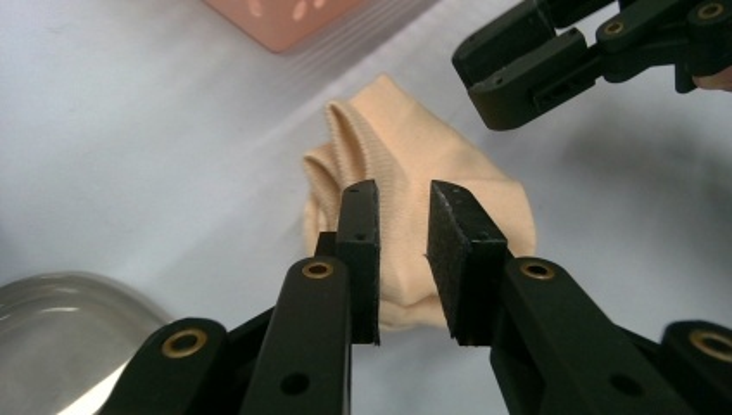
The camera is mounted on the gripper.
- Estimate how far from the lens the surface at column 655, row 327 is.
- 6.6 inches.
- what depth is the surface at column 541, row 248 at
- 6.8 inches.
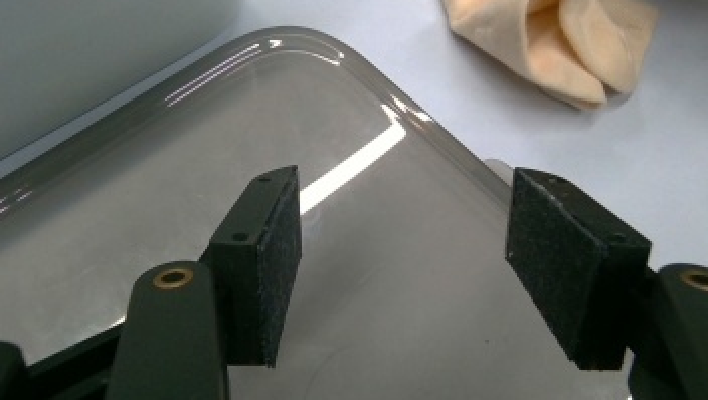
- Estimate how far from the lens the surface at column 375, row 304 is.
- 5.3 inches.
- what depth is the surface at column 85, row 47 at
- 4.9 inches.
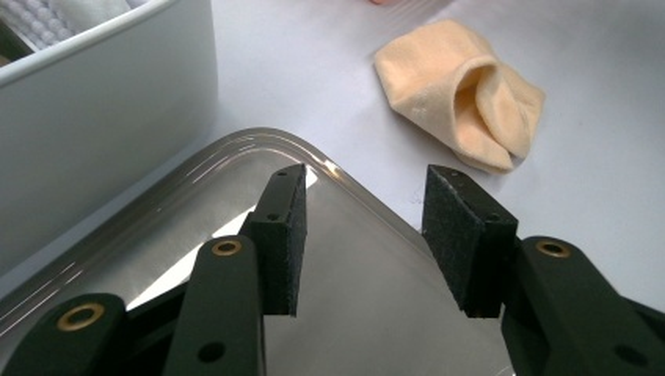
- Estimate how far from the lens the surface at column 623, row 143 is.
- 8.3 inches.
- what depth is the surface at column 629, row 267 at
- 6.7 inches.
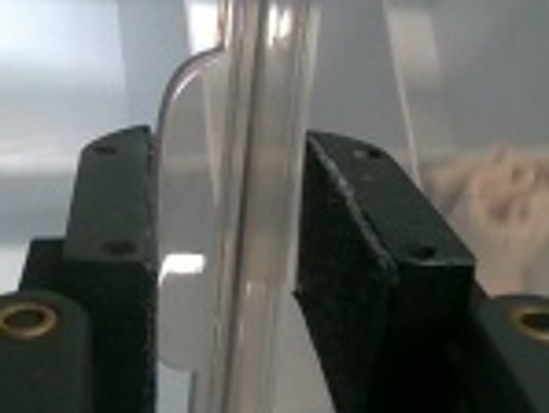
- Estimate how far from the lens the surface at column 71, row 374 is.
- 2.5 inches.
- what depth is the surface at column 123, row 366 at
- 3.1 inches.
